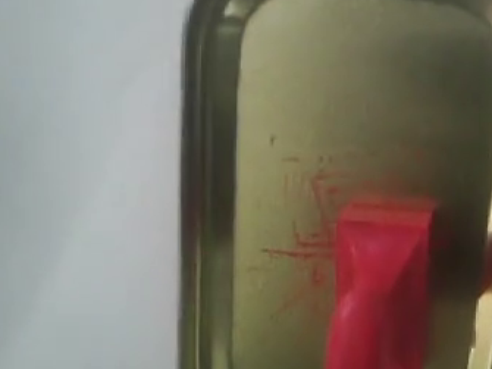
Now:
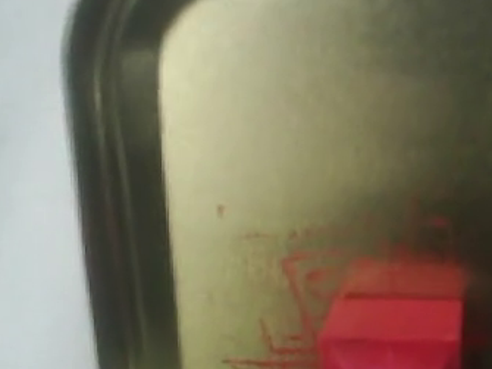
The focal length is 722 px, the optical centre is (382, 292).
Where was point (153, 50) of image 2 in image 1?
[240, 26]
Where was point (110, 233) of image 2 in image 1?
[194, 151]
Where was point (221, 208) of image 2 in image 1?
[273, 138]
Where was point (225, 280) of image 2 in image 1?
[270, 189]
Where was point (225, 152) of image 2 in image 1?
[280, 100]
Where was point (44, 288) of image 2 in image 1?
[141, 190]
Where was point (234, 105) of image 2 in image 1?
[289, 68]
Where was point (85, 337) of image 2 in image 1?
[166, 227]
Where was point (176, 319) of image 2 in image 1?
[233, 216]
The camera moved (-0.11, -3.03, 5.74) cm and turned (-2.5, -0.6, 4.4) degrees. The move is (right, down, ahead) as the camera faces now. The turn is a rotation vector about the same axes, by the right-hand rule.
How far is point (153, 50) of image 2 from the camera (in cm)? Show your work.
In image 1: (240, 26)
Lens distortion: small
Without the rotation = (240, 26) rotated by (2.5, 0.6, -4.4) degrees = (224, 2)
Shift in x = 224 - 153 = 71 px
Pixels from centre = 224 - 382 = -158 px
Depth = (focal length · move right - pixels from centre · move ahead) / shift = (722 · (-0.11) - (-158) · 5.74) / 71 = (-79.42 - (-906.92)) / 71 = 827.5 / 71 = 11.7 cm
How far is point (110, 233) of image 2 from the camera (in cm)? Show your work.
In image 1: (194, 151)
Lens distortion: small
Without the rotation = (194, 151) rotated by (2.5, 0.6, -4.4) degrees = (189, 133)
Shift in y = 133 - 233 = -100 px
Pixels from centre = 133 - 292 = -159 px
Depth = (focal length · move down - pixels from centre · move ahead) / shift = (722 · (-3.03) - (-159) · 5.74) / (-100) = (-2187.66 - (-912.66)) / (-100) = -1275 / (-100) = 12.8 cm
